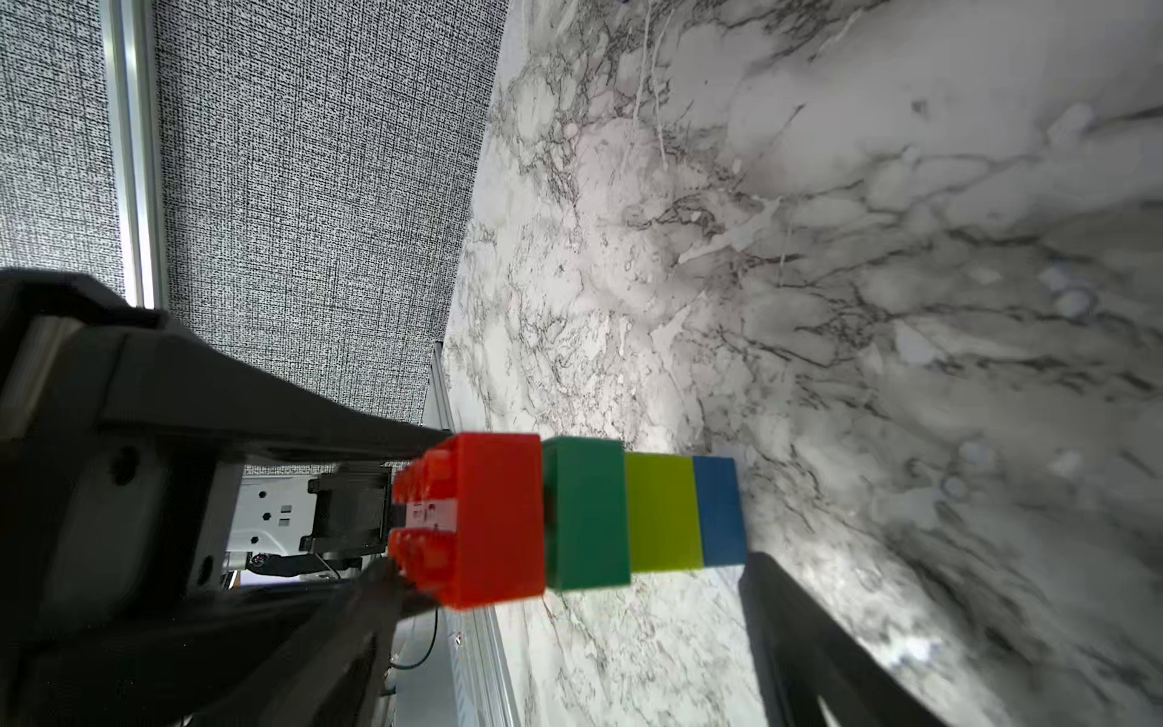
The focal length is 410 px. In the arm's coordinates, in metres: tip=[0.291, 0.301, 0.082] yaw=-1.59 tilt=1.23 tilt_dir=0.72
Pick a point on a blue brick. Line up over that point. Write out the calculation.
Blue brick: at (716, 486)
Where the gripper would land: (569, 584)
Offset right in the picture ≈ -0.009 m (measured in the arm's xy plane; from this camera angle, the point appears right of the landing spot)
Offset up in the picture ≈ 0.021 m
Picture right, in the arm's axes = (cos(yaw), sin(yaw)) = (cos(-1.59), sin(-1.59)) = (-0.019, -1.000)
Picture up, in the arm's axes = (-sin(yaw), cos(yaw)) = (1.000, -0.019)
Move = offset right * picture right + offset up * picture up = -0.009 * (-0.019, -1.000) + 0.021 * (1.000, -0.019) = (0.021, 0.009) m
Target = tip + move = (0.291, 0.301) + (0.021, 0.009) = (0.312, 0.310) m
Distance to move = sqrt(0.021^2 + 0.009^2) = 0.023 m
Lined up already (within 0.02 m)? 0.023 >= 0.02, so no
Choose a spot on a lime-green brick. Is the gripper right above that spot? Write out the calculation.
Lime-green brick: at (660, 475)
Where the gripper would land: (569, 584)
Offset right in the picture ≈ -0.008 m (measured in the arm's xy plane; from this camera angle, the point appears right of the landing spot)
Offset up in the picture ≈ 0.024 m
Picture right, in the arm's axes = (cos(yaw), sin(yaw)) = (cos(-1.59), sin(-1.59)) = (-0.019, -1.000)
Picture up, in the arm's axes = (-sin(yaw), cos(yaw)) = (1.000, -0.019)
Move = offset right * picture right + offset up * picture up = -0.008 * (-0.019, -1.000) + 0.024 * (1.000, -0.019) = (0.024, 0.008) m
Target = tip + move = (0.291, 0.301) + (0.024, 0.008) = (0.315, 0.309) m
Distance to move = sqrt(0.024^2 + 0.008^2) = 0.025 m
Lined up (within 0.02 m)? 0.025 >= 0.02, so no
